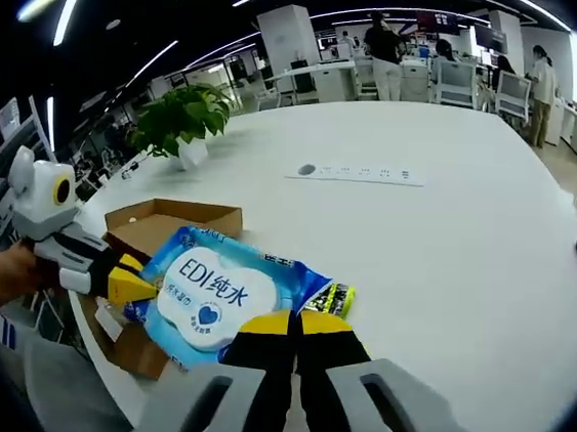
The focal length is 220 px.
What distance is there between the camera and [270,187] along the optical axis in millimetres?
457

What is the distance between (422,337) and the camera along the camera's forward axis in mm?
173

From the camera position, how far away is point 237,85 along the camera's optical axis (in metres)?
4.759

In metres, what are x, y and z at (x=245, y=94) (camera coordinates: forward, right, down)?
(4.671, -1.082, -2.993)

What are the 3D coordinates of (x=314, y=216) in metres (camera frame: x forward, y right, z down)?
(0.356, 0.042, 0.001)

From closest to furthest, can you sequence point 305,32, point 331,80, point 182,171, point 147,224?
point 147,224 → point 182,171 → point 331,80 → point 305,32

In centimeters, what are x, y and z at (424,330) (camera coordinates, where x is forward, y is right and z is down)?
(17.7, 14.8, 12.6)

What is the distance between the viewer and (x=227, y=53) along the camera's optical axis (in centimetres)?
473.9

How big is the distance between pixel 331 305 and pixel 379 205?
0.618ft

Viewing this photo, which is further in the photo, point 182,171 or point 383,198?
point 182,171

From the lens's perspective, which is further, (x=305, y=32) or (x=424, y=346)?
(x=305, y=32)

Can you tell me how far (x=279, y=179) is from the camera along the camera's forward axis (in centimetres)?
47.2

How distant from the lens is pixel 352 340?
7.3cm

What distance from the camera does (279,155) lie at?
56.6cm

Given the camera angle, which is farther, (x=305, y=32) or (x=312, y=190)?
(x=305, y=32)

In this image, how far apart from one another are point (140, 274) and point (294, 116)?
0.813 m

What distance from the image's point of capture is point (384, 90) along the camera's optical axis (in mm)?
2077

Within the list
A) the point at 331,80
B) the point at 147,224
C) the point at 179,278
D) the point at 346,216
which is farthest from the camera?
the point at 331,80

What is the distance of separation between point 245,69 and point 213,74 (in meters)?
0.985

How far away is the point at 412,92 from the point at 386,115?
217.4 centimetres

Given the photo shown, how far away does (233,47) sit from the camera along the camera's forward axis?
4608mm

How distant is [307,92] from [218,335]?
16.550ft

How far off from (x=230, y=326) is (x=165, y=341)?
6.0cm
